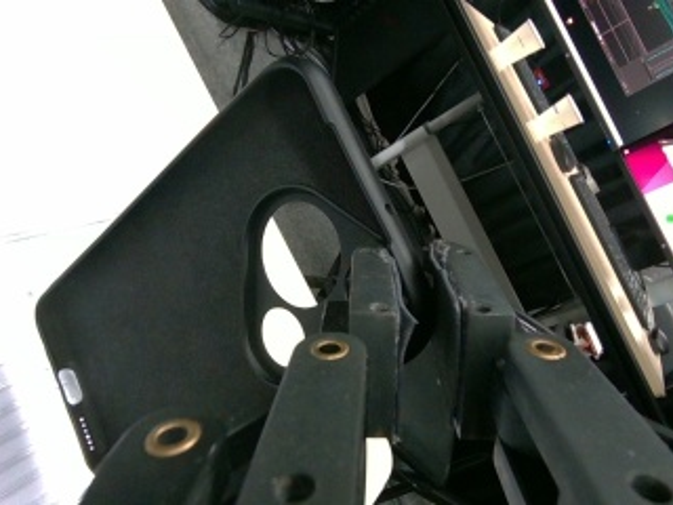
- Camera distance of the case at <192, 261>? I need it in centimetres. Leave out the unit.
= 14.7
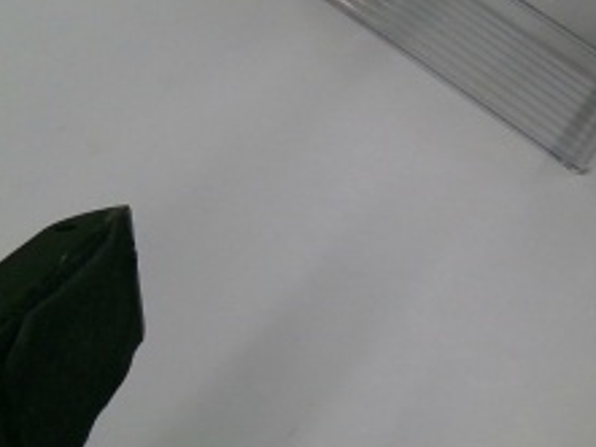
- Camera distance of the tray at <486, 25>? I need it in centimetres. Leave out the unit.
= 39.6
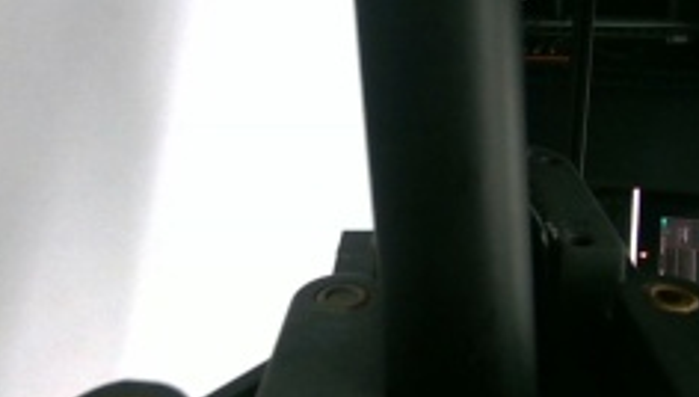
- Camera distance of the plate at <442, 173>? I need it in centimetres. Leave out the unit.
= 5.6
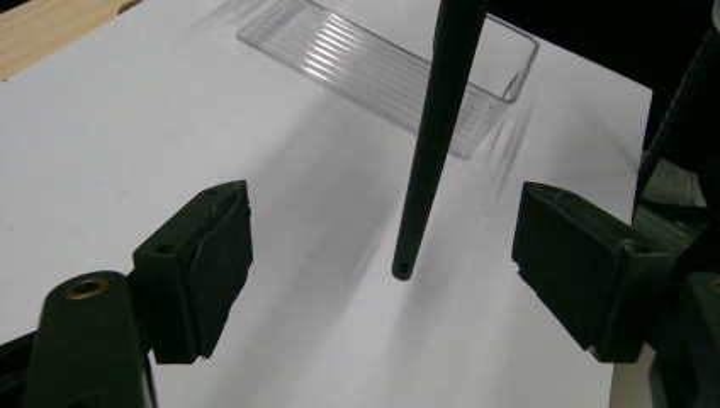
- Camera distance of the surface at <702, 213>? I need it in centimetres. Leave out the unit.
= 119.3
